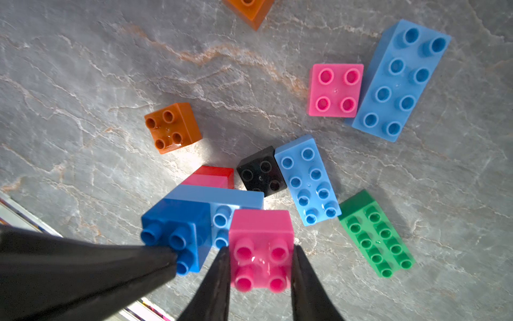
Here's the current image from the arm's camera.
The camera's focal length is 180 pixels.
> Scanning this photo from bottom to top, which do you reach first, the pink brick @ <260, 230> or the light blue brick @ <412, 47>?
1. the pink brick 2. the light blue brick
1.
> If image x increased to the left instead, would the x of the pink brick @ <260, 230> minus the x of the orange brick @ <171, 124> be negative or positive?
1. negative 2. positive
1.
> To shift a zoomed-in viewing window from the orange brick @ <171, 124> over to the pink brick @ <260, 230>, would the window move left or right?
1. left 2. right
2.
